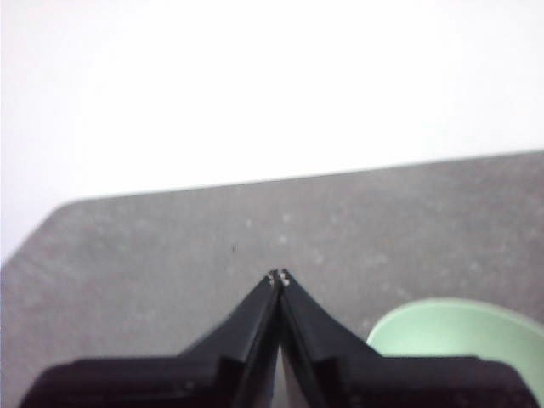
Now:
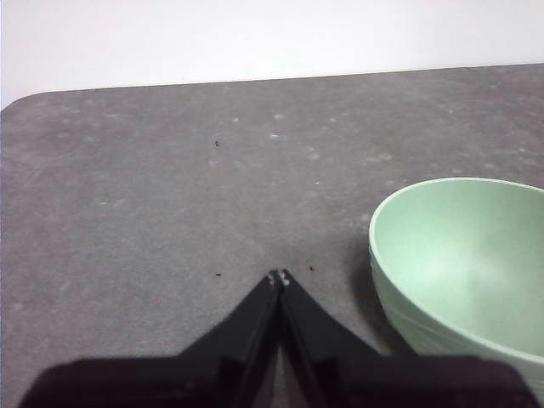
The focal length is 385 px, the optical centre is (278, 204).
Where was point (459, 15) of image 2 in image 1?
[441, 118]
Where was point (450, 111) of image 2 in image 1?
[439, 209]
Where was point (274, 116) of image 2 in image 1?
[283, 218]
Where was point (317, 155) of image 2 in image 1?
[321, 259]
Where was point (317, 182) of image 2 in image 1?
[322, 287]
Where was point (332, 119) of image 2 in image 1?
[334, 220]
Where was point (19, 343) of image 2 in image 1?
out of view
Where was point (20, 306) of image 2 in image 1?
out of view
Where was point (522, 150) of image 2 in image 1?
[503, 248]
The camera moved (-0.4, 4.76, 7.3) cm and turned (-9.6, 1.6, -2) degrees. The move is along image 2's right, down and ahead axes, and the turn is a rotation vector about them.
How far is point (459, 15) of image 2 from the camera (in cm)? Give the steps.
Same point in image 1: (441, 118)
Lens distortion: small
With the camera's turn undone = (441, 118) rotated by (9.6, -1.6, 2) degrees = (441, 54)
Disparity in y = 54 − 15 = 39 px
Pixels from centre = 54 − 204 = -150 px
Depth = (focal length × move down − pixels from centre × move ahead) / disparity = (385 × 4.76 − (-150) × 7.3) / 39 = (1832.6 − (-1095)) / 39 = 2927.6 / 39 = 75.1 cm
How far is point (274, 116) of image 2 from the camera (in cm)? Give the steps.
Same point in image 1: (283, 218)
Lens distortion: small
With the camera's turn undone = (283, 218) rotated by (9.6, -1.6, 2) degrees = (273, 153)
Disparity in y = 153 − 116 = 37 px
Pixels from centre = 153 − 204 = -51 px
Depth = (focal length × move down − pixels from centre × move ahead) / disparity = (385 × 4.76 − (-51) × 7.3) / 37 = (1832.6 − (-372.3)) / 37 = 2204.9 / 37 = 59.6 cm
